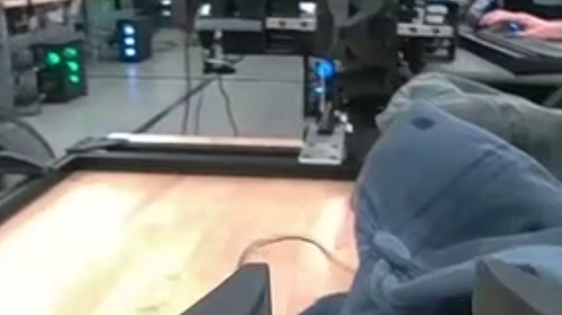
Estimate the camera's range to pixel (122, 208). 68.9 centimetres.
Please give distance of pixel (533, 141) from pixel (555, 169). 2.3 centimetres.
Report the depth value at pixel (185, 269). 54.8 centimetres.
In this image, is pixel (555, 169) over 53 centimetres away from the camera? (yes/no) No.
